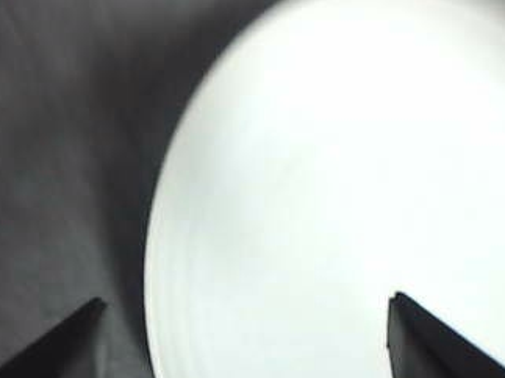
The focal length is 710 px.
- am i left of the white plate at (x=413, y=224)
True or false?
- true
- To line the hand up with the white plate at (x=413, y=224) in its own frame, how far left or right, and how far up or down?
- 60 millimeters to the right, 50 millimeters down
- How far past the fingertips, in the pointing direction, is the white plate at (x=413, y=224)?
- about 134 millimeters
